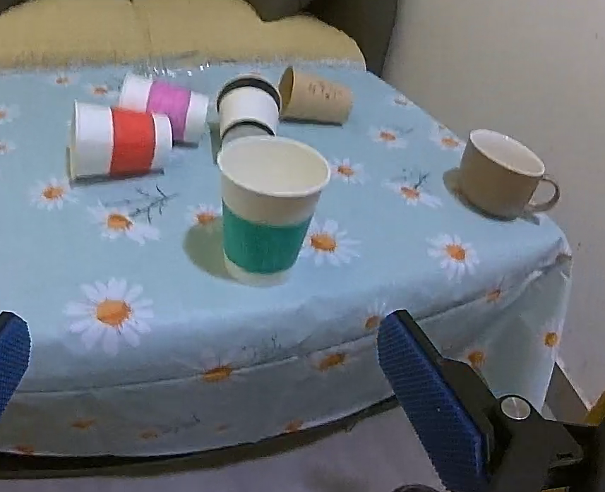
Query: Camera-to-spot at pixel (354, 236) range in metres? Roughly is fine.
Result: 0.39 m
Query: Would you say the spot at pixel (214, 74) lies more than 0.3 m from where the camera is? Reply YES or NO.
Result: YES
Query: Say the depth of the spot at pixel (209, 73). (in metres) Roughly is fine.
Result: 0.64 m
